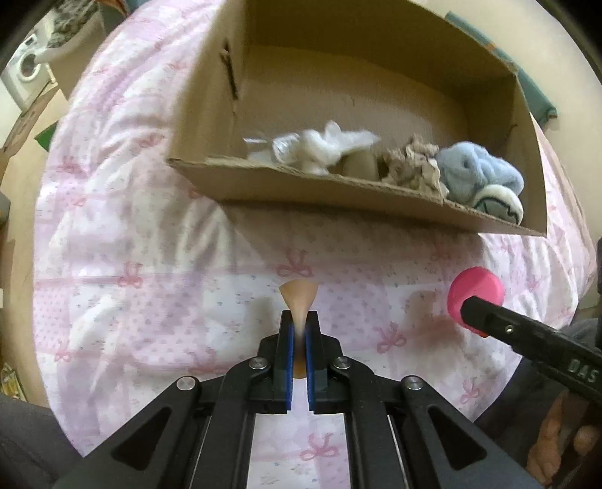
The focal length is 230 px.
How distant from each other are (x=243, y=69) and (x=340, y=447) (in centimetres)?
31.7

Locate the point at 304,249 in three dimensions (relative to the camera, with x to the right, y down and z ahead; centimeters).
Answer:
(0.2, 0.4, 16.4)

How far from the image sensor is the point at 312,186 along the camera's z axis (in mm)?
102

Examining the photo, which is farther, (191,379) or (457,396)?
(457,396)

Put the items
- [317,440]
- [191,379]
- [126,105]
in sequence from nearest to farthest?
[191,379] → [317,440] → [126,105]

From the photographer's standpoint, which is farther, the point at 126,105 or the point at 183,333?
the point at 126,105

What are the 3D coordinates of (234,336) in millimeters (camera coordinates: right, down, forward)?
(-42, 58, 136)

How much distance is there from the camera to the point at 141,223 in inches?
5.65

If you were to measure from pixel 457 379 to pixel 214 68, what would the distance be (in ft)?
0.918

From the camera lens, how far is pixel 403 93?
20.0 cm

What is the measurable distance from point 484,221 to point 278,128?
0.567 feet

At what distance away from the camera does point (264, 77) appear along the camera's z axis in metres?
0.179

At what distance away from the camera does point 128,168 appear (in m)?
0.150

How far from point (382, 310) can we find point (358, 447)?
128 millimetres

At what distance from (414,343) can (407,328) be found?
0.015 metres

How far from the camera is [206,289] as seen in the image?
142 millimetres

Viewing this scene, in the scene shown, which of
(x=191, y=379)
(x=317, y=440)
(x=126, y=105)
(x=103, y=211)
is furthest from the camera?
(x=126, y=105)

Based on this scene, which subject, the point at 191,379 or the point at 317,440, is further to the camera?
the point at 317,440

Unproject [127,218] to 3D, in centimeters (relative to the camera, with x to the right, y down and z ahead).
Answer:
(-13.3, -2.1, 14.2)

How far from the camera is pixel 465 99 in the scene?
201 millimetres

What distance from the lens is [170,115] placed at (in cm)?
18.3

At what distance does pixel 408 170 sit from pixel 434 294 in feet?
0.343

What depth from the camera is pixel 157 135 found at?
174 mm
